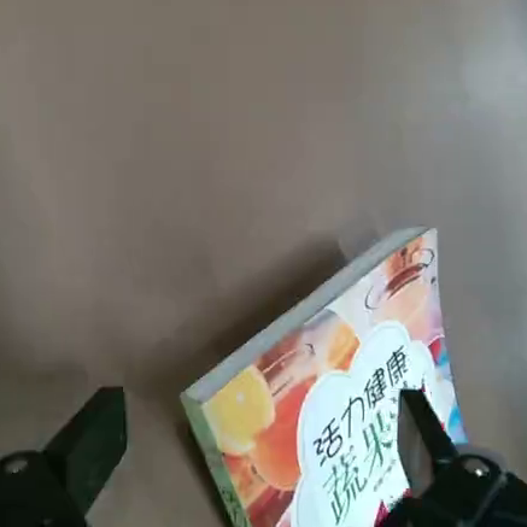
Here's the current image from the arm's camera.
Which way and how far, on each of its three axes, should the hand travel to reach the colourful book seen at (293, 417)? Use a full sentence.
Move 0.009 m to the right, 0.032 m down and 0.046 m forward.

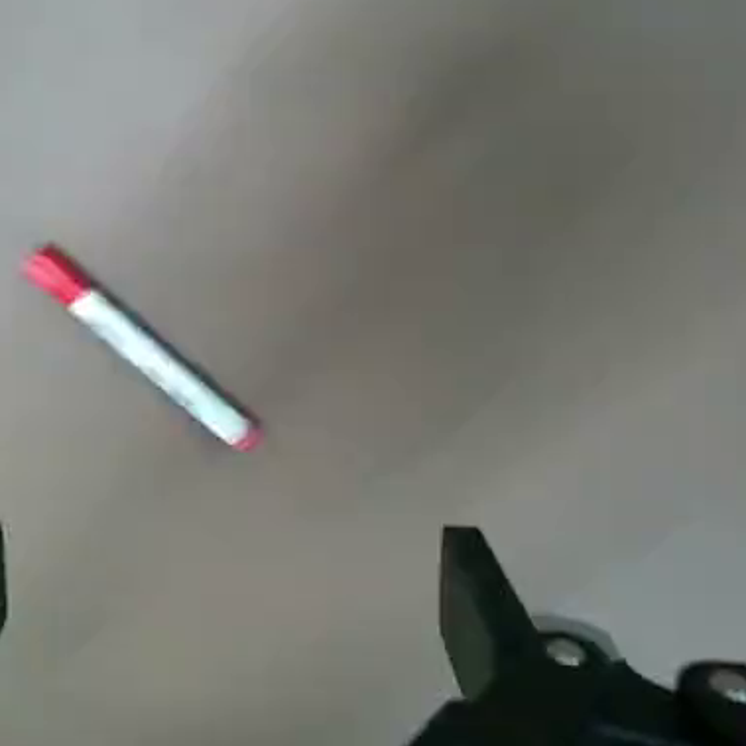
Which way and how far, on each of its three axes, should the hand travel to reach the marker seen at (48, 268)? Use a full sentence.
Move 0.099 m to the left, 0.034 m up and 0.212 m forward.

